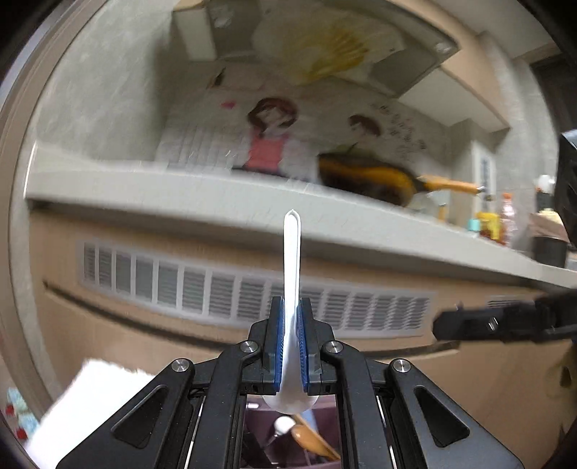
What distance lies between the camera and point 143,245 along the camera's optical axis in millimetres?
248

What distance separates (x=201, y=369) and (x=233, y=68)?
1099 mm

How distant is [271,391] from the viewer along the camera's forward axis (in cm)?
6.5

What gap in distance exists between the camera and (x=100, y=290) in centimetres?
24.3

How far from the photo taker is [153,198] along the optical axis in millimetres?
222

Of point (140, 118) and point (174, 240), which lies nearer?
point (174, 240)

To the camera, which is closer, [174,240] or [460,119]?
[174,240]

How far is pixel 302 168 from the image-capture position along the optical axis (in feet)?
2.723

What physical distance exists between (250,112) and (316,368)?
932 mm

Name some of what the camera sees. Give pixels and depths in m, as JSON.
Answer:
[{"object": "white spoon", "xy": [292, 259], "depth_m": 0.141}]

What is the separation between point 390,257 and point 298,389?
0.242m

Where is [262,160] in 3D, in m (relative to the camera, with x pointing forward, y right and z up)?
(0.809, -0.104, 0.321)

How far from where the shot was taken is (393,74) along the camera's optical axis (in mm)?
670

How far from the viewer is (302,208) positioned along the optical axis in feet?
0.803

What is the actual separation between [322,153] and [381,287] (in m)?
0.407

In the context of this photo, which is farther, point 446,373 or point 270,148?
point 270,148

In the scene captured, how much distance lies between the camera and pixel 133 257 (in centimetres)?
24.8

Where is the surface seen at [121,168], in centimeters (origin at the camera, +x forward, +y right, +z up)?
(21.0, -21.3, 9.6)
